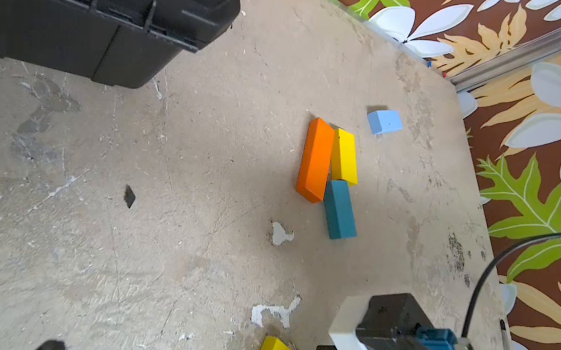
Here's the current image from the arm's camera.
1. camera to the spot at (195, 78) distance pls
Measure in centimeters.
30.1cm
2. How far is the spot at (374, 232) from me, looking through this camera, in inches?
17.3in
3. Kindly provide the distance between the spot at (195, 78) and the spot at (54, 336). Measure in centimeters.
21.6cm
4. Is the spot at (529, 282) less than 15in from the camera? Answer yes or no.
No
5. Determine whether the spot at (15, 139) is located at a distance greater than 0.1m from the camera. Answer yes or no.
Yes
